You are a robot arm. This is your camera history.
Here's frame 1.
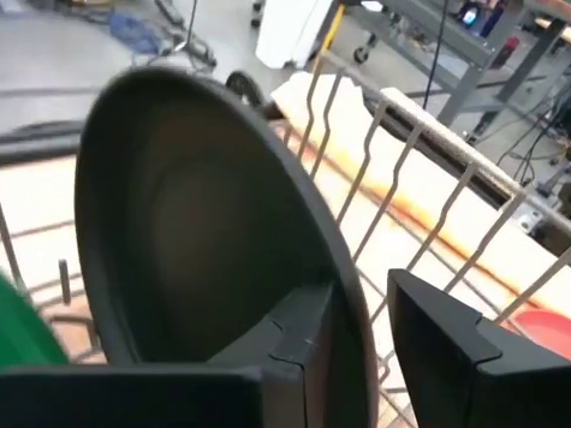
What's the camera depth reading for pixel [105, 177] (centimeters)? about 18.7 centimetres
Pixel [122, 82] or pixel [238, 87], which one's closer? pixel [122, 82]
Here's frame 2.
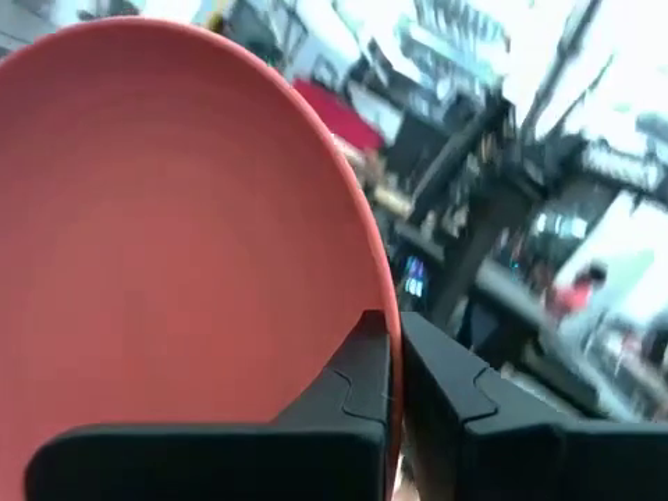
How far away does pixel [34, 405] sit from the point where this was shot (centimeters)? about 15.5 centimetres
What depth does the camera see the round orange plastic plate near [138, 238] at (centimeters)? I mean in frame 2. about 15.7 centimetres
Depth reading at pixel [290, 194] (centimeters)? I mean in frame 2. about 13.5 centimetres
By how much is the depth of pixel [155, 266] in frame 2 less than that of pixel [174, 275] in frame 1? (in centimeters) 2.6 centimetres
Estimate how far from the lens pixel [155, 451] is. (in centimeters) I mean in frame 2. about 3.5 centimetres
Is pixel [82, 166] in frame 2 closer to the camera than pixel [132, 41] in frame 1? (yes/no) yes
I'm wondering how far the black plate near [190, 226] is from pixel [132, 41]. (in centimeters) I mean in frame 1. about 247.7 centimetres
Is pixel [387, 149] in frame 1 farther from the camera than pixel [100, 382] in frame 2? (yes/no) yes
